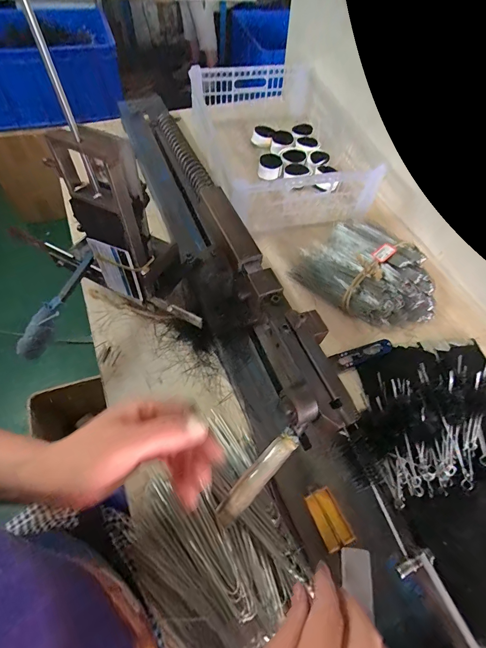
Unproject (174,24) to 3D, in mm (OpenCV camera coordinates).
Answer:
(-355, -1563, 1715)

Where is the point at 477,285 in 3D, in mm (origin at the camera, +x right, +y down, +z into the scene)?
(390, -63, 547)

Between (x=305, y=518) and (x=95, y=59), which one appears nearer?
(x=305, y=518)

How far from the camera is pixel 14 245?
1.18 m

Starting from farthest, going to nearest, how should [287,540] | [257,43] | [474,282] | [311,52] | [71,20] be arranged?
[257,43]
[71,20]
[311,52]
[474,282]
[287,540]

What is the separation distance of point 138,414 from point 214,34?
2.06 meters

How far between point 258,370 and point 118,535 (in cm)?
24.1

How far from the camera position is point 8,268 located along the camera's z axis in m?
1.22

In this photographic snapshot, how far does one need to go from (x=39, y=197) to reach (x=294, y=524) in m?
1.35

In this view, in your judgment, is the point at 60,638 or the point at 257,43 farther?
the point at 257,43

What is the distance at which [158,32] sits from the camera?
190.1 cm

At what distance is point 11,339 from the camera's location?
138.3 centimetres

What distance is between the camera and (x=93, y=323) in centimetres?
49.5

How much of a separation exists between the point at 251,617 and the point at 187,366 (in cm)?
27.9

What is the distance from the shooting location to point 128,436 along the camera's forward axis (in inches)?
9.34

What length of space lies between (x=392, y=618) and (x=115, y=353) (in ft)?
1.40

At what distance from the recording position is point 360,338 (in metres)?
0.49

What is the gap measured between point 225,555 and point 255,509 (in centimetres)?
5.1

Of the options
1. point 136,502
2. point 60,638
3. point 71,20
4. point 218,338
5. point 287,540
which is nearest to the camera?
point 60,638

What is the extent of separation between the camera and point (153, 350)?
474 mm

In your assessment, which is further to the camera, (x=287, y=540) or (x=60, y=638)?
(x=287, y=540)

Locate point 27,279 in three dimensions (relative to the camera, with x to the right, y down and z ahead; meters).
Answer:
(-0.832, -0.173, 1.273)

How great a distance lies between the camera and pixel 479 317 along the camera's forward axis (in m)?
0.53
